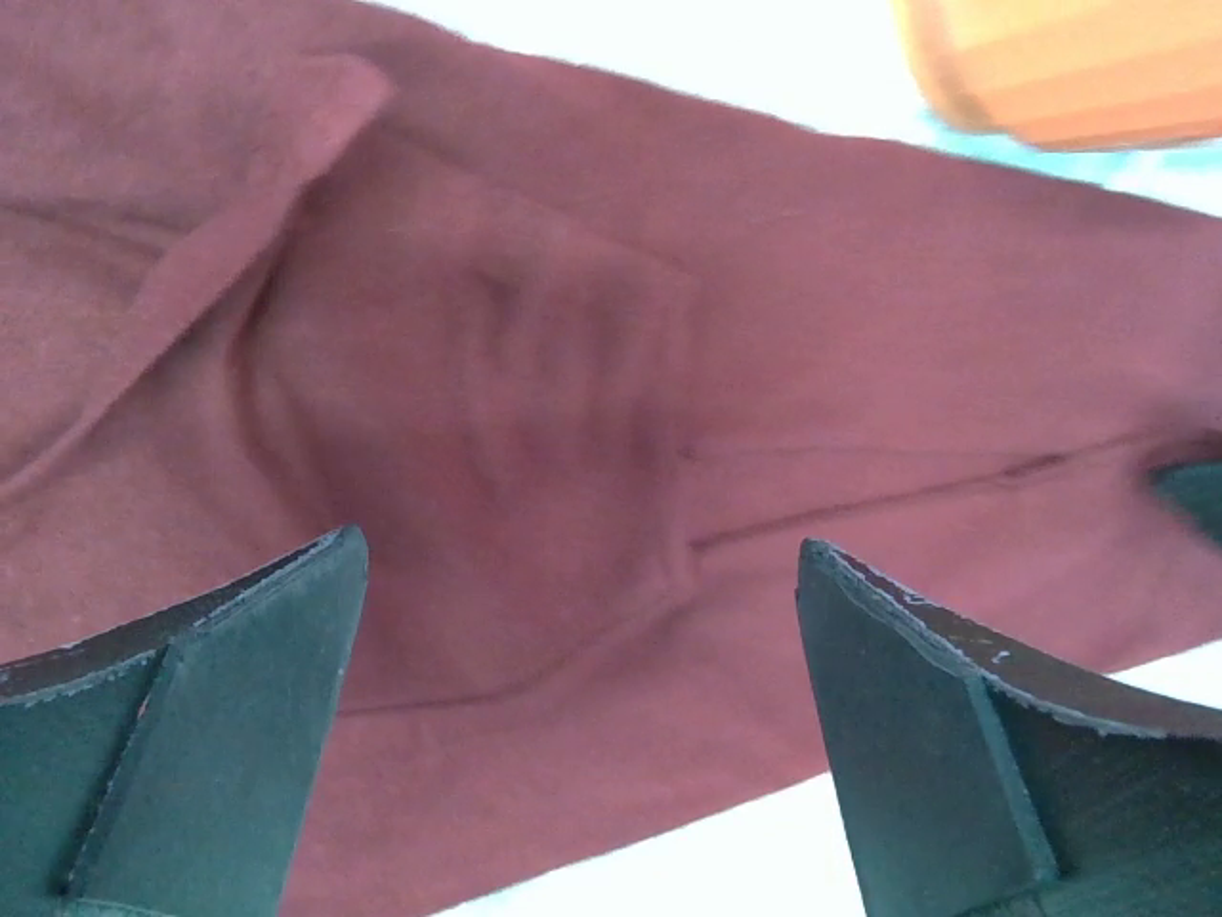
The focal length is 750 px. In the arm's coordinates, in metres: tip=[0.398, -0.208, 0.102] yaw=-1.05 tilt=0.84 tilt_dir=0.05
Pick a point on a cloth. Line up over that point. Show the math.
Cloth: pixel (604, 339)
Going straight down, the gripper lands at: (465, 483)
Gap right in the picture: about 0.043 m
Gap up in the picture: about 0.043 m
Picture right, in the arm's axes = (cos(yaw), sin(yaw)) = (cos(-1.05), sin(-1.05)) = (0.498, -0.867)
Picture up, in the arm's axes = (-sin(yaw), cos(yaw)) = (0.867, 0.498)
Move = gap right * picture right + gap up * picture up = 0.043 * (0.498, -0.867) + 0.043 * (0.867, 0.498) = (0.059, -0.016) m
Target = tip + move = (0.398, -0.208) + (0.059, -0.016) = (0.457, -0.224) m
Length of the move = sqrt(0.059^2 + (-0.016)^2) = 0.061 m
Lined up to begin with (within 0.02 m)? 0.061 >= 0.02, so no
